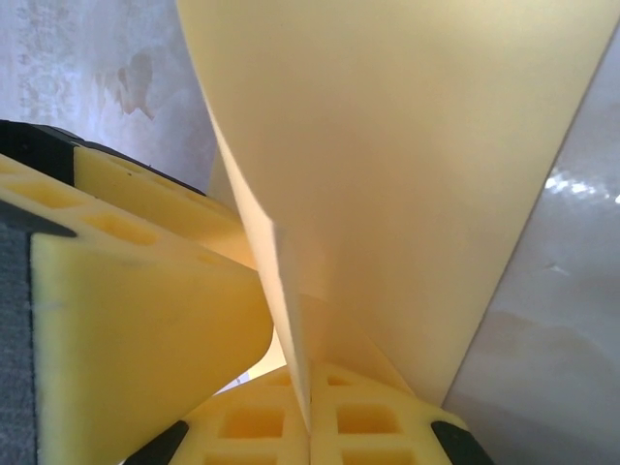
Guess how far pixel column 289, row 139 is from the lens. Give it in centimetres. Around 9.4 centimetres.
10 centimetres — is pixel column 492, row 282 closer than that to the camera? Yes.
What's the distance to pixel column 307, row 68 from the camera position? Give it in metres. The depth is 0.089 metres.
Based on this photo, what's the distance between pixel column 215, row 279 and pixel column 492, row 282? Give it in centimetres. It comes to 4.8 centimetres.
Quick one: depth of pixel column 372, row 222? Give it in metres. About 0.083 metres.
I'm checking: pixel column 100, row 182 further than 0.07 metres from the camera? Yes.
